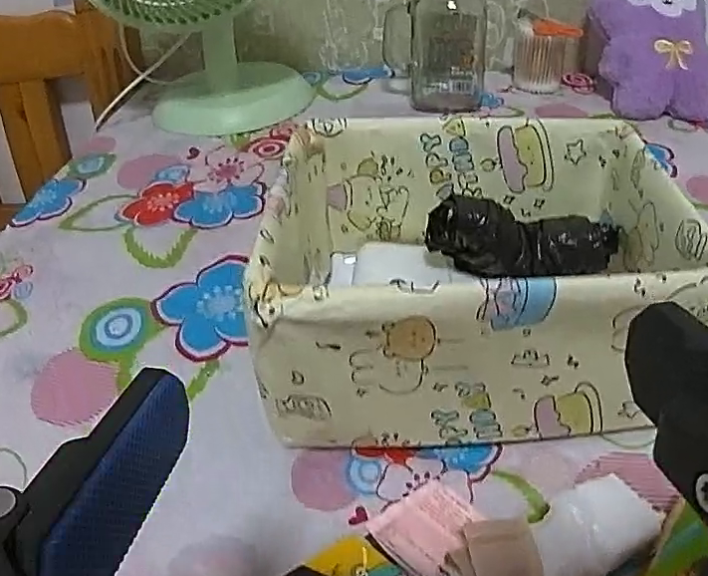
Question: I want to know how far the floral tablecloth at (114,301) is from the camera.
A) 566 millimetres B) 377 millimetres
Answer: B) 377 millimetres

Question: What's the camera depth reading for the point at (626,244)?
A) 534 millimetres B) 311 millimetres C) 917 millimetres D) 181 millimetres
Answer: B) 311 millimetres

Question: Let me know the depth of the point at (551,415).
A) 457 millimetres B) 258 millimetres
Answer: B) 258 millimetres

